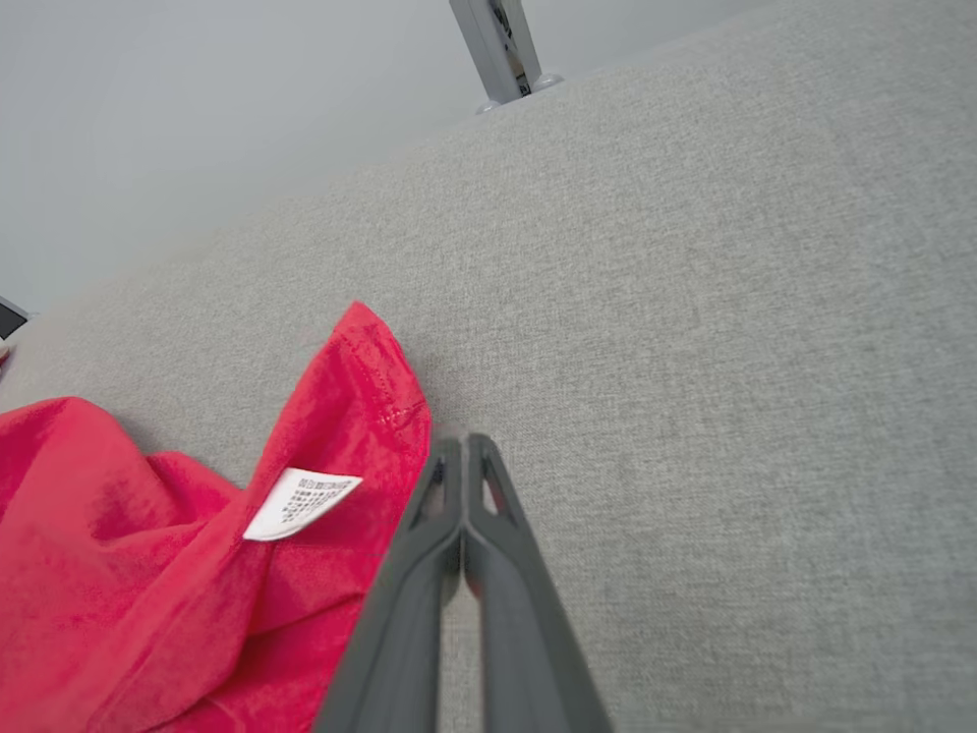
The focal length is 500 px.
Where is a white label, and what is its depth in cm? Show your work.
Pixel: (306, 492)
Endpoints: (243, 537), (326, 474)
Size in pixels = √((326 − 243)² + (537 − 474)²) = 104 px
Actual size ≈ 3.0 cm
Distance = focal length × actual size ÷ size in pixels = 500 × 3.0 ÷ 104 = 14.4 cm
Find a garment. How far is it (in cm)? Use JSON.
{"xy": [144, 622], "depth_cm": 15.9}
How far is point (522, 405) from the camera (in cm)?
18.2
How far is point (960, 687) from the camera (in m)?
0.10
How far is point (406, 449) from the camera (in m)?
0.17
